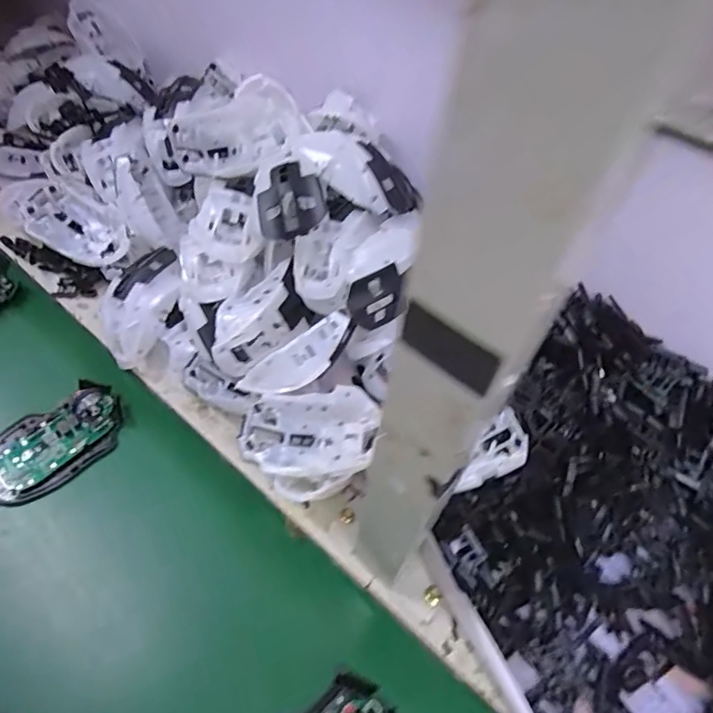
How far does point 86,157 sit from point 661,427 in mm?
609

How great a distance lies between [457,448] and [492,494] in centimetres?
24.1

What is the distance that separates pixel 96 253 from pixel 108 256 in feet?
0.053

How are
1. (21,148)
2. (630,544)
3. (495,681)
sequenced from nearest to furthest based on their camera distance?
1. (495,681)
2. (630,544)
3. (21,148)

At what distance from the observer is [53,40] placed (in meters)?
0.687

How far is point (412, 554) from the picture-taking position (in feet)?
1.299

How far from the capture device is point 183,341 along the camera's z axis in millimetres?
471

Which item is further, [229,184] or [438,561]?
[229,184]

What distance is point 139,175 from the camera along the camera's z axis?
0.519 m

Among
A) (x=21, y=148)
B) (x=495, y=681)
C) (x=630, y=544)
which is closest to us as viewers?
(x=495, y=681)

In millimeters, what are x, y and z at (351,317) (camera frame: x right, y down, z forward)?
(-4, -31, 409)

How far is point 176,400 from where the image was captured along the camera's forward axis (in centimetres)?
47.0

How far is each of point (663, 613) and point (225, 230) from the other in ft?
1.449

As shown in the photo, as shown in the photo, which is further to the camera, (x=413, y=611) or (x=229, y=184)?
(x=229, y=184)

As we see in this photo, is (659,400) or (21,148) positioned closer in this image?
(659,400)

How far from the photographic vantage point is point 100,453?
43.5cm

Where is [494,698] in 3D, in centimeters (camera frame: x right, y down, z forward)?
(9.1, 22.6, 36.5)

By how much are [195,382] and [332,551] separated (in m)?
0.175

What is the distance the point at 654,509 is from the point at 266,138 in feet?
1.487

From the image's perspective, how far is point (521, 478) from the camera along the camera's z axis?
0.429 metres

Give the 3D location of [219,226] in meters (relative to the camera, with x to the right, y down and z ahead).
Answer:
(-0.114, -0.108, 0.425)

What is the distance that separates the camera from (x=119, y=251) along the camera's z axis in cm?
50.3

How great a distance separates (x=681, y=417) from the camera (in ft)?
1.400
